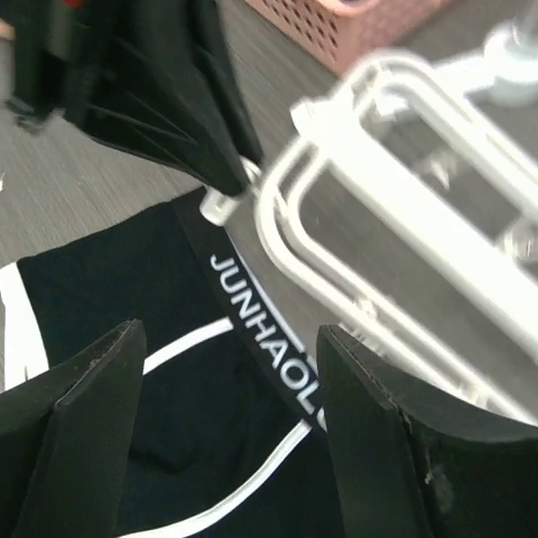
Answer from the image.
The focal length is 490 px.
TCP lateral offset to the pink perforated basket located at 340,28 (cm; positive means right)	8.3
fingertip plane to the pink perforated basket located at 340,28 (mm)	299
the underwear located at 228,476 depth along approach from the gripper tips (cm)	1.9
